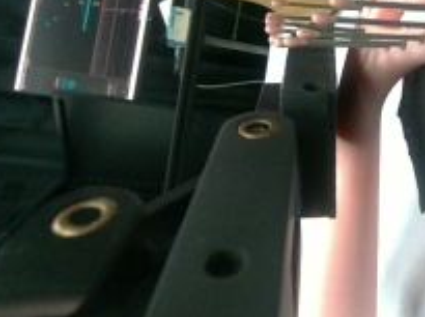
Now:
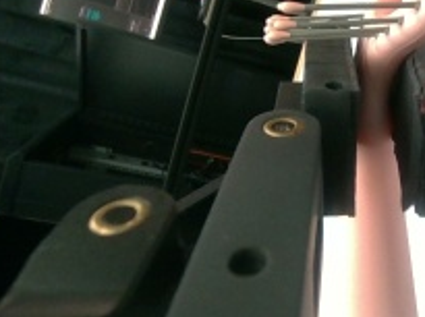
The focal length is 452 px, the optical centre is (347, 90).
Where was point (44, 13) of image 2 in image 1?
[19, 88]
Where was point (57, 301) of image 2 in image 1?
on the gripper
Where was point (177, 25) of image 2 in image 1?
[154, 83]
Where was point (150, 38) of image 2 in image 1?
[128, 99]
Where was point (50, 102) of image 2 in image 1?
[36, 175]
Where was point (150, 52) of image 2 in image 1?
[130, 112]
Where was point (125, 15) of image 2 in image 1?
[101, 80]
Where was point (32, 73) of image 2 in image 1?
[14, 149]
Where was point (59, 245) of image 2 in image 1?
on the gripper
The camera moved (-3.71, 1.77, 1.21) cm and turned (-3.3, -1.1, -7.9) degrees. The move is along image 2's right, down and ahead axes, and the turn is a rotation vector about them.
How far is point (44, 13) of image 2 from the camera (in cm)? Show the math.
In image 1: (19, 88)
Lens distortion: small
Corrected for the turn = (19, 88) rotated by (3.3, 1.1, 7.9) degrees = (36, 18)
Shift in x = 36 − 44 = -8 px, too small to triangulate
Estimated depth ≈ 148.0 cm
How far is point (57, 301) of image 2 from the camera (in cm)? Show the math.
In image 1: it moves with the camera, so can't triangulate
Estimated depth ≈ 4.8 cm
